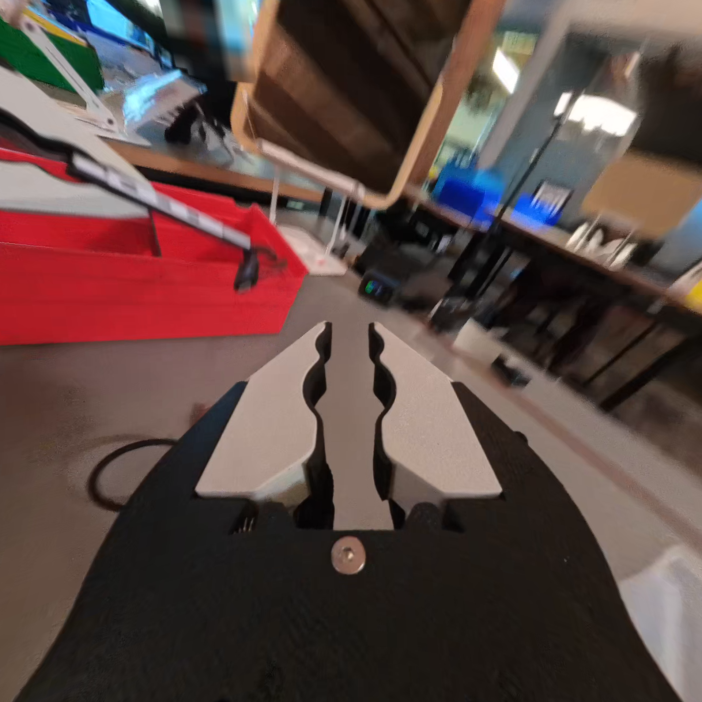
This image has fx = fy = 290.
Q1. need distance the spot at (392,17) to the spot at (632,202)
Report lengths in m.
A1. 1.33 m

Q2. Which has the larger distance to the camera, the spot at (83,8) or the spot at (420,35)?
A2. The spot at (83,8)

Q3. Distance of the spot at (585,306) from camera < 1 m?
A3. No

